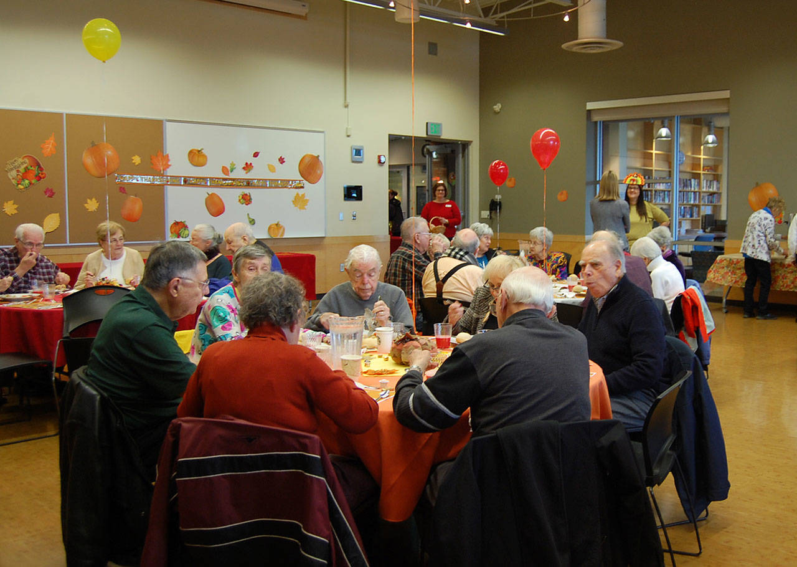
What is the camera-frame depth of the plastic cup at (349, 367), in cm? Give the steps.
Edges: (353, 354), (353, 380)
True size parallel to the image plane: about 10.4 cm
Size in the image = 380 - 354 = 26 px
Focal length: about 700 px
Distance from the camera = focal length * true size / size in the image = 700 * 10.4 / 26 = 280.0 cm
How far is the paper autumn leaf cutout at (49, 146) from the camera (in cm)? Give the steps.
Edges: (51, 134), (51, 156)
True size parallel to the image plane: about 25.6 cm
Size in the image = 156 - 134 = 22 px
Distance from the camera = focal length * true size / size in the image = 700 * 25.6 / 22 = 814.5 cm
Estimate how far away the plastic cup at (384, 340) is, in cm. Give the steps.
Edges: (384, 326), (384, 354)
True size parallel to the image plane: about 12.6 cm
Size in the image = 354 - 326 = 28 px
Distance from the camera = focal length * true size / size in the image = 700 * 12.6 / 28 = 315.0 cm
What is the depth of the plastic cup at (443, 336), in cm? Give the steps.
Edges: (443, 323), (443, 349)
True size parallel to the image plane: about 12.4 cm
Size in the image = 349 - 323 = 26 px
Distance from the camera = focal length * true size / size in the image = 700 * 12.4 / 26 = 333.8 cm
